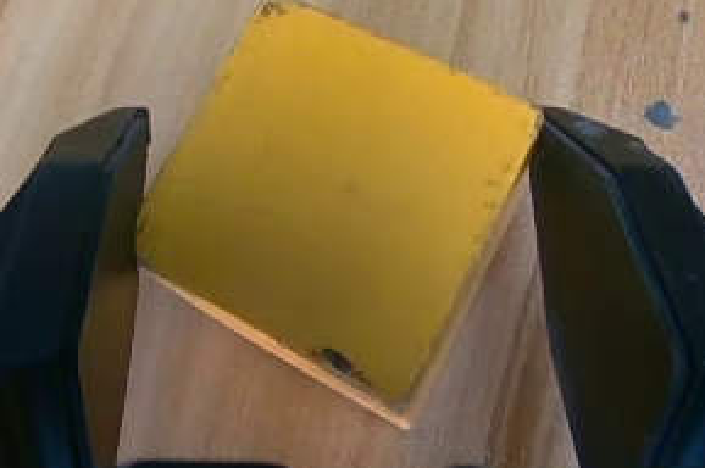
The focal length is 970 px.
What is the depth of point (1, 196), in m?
0.17
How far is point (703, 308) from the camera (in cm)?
8.5
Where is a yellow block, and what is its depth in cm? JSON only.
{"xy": [332, 220], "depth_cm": 11.5}
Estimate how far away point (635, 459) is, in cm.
8.8
